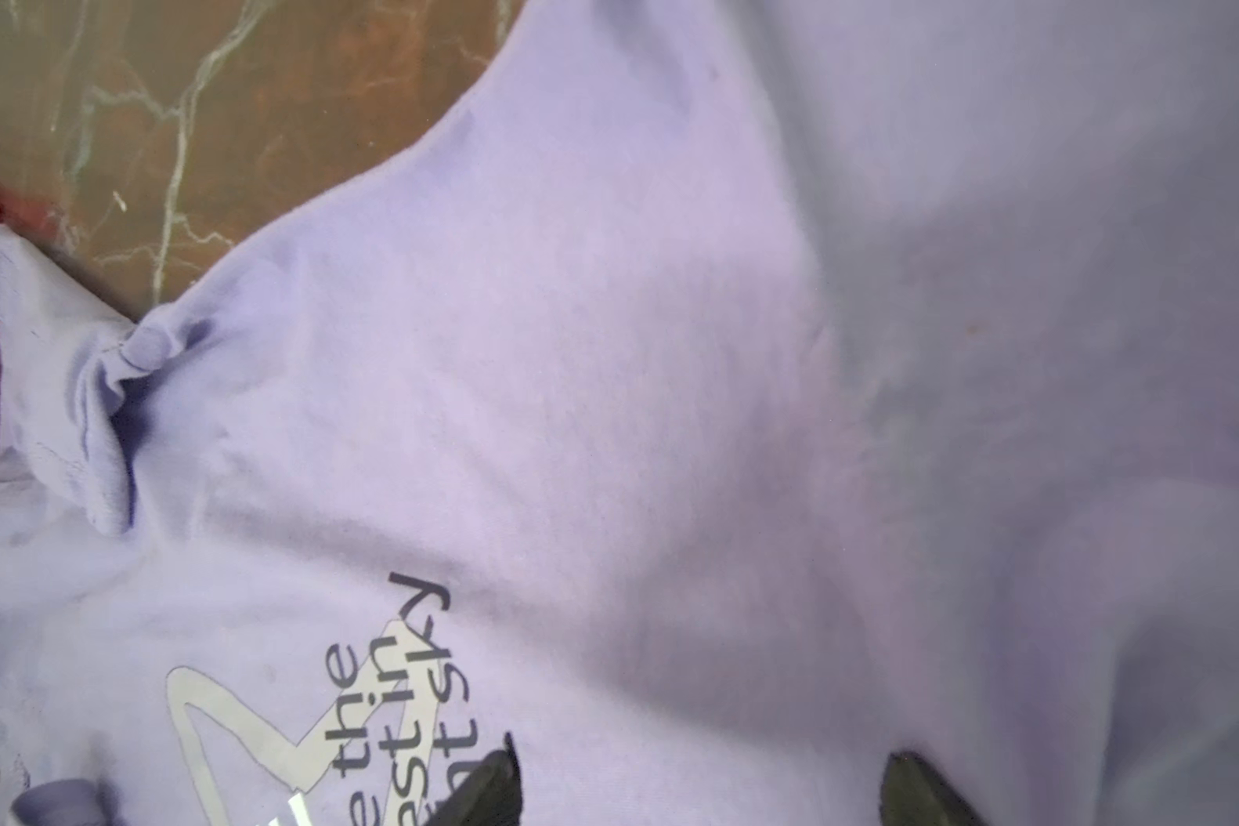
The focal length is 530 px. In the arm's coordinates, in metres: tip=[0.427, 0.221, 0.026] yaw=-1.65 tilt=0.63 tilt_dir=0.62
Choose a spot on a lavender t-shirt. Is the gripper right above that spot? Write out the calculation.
Lavender t-shirt: at (863, 380)
Where the gripper would land: (727, 731)
Gap right in the image ≈ 0.027 m
Gap up in the image ≈ 0.066 m
Image right, in the arm's axes = (cos(yaw), sin(yaw)) = (cos(-1.65), sin(-1.65)) = (-0.079, -0.997)
Image up, in the arm's axes = (-sin(yaw), cos(yaw)) = (0.997, -0.079)
Move = gap right × image right + gap up × image up = 0.027 × (-0.079, -0.997) + 0.066 × (0.997, -0.079) = (0.064, -0.032) m
Target = tip + move = (0.427, 0.221) + (0.064, -0.032) = (0.491, 0.189) m
Distance to move = √(0.064² + (-0.032)²) = 0.072 m
Lined up (within 0.02 m)? 0.072 ≥ 0.02, so no
